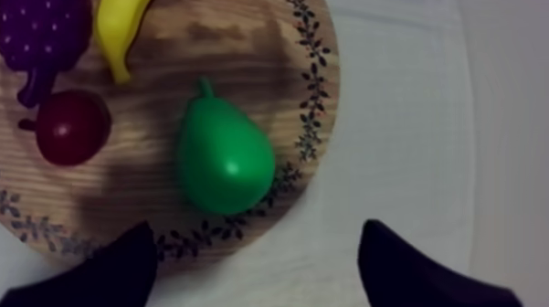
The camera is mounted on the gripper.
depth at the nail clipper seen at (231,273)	No nail clipper visible.
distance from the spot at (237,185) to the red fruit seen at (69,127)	10.3 centimeters.
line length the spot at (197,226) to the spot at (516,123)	33.6 centimeters.
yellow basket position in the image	Not in this picture.
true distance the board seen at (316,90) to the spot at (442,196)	19.2 centimeters.
